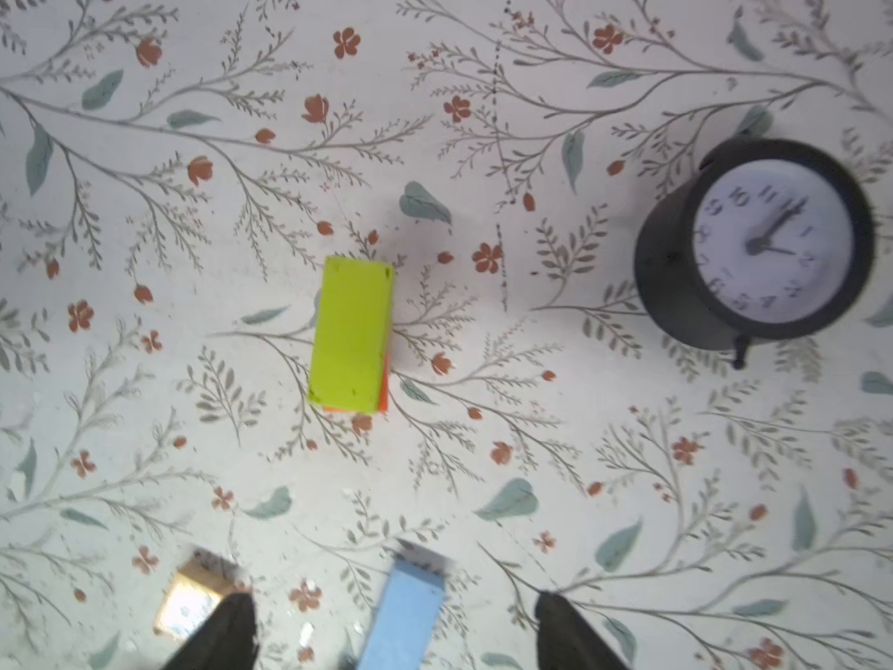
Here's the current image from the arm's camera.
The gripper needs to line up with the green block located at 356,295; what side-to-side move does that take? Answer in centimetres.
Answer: Left by 1.5 cm.
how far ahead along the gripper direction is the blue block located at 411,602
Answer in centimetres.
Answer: Around 8.6 cm.
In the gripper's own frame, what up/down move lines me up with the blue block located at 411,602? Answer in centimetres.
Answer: Down by 10.8 cm.
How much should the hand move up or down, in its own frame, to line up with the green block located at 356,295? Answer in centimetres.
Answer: Up by 3.4 cm.
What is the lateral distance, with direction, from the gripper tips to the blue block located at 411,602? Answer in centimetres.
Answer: Right by 0.9 cm.
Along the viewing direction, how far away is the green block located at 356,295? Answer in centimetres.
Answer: Around 18.1 cm.
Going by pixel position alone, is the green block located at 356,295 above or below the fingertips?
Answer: Above.
